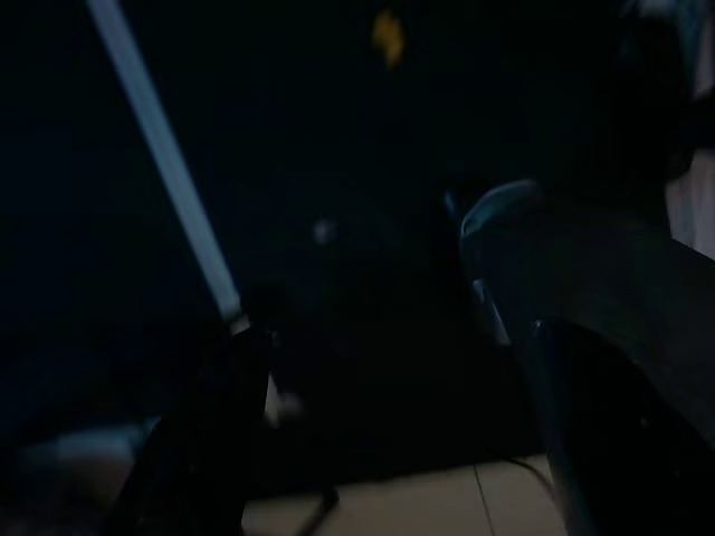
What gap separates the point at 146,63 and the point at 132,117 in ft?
0.234

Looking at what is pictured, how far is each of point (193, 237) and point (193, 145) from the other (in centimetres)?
12.5

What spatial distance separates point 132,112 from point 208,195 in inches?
5.47

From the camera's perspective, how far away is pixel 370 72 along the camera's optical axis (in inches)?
21.77

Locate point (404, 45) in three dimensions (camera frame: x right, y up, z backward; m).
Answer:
(0.049, 0.263, -0.540)

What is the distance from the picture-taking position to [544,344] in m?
0.102

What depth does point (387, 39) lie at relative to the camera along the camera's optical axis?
0.540 meters

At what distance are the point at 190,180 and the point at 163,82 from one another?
0.409ft

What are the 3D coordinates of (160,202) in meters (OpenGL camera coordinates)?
(-0.278, 0.088, -0.623)

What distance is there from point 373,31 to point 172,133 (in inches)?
11.25

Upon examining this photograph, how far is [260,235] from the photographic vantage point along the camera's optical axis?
0.634 meters

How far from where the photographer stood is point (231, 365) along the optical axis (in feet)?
0.303

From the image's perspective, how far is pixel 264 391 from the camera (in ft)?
0.325

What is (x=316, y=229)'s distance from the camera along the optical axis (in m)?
0.630

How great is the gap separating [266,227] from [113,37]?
294 millimetres

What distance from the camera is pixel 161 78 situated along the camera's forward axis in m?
0.567

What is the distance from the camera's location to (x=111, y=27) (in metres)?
0.549

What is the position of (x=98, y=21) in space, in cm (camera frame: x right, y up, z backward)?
(-31.9, 29.6, -54.7)
